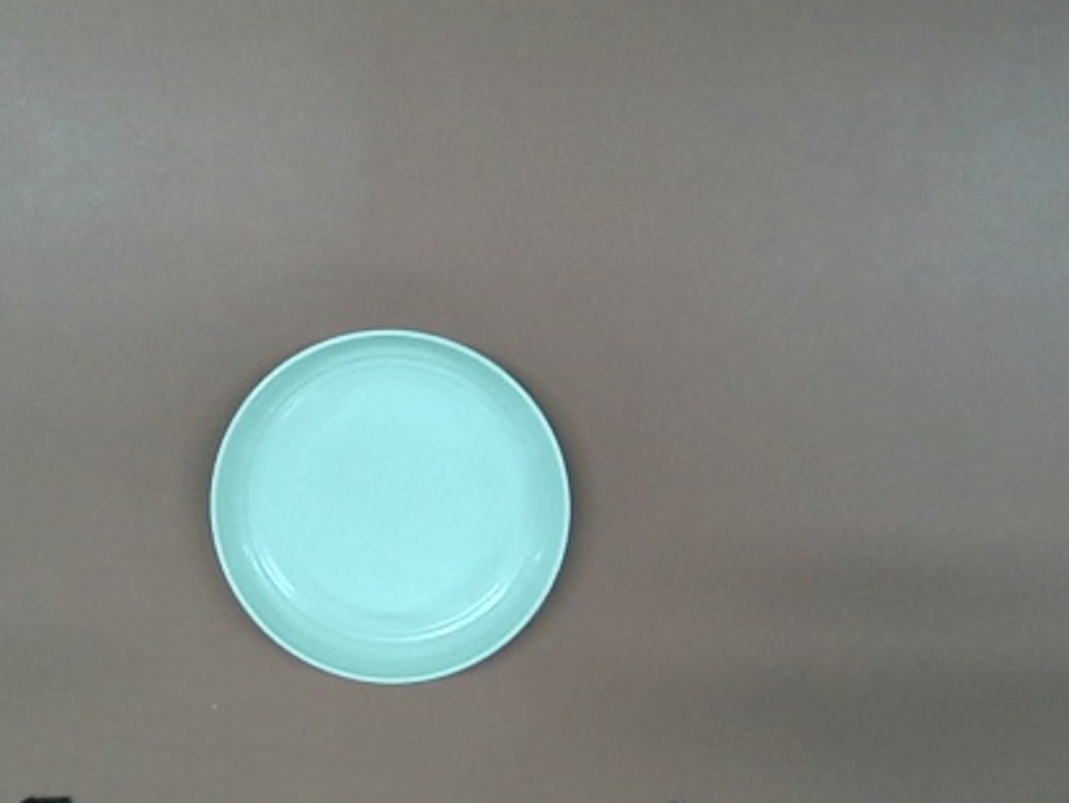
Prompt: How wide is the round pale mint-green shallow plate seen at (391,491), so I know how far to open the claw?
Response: 19.8 cm

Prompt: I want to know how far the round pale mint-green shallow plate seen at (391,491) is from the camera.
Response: 57.2 cm

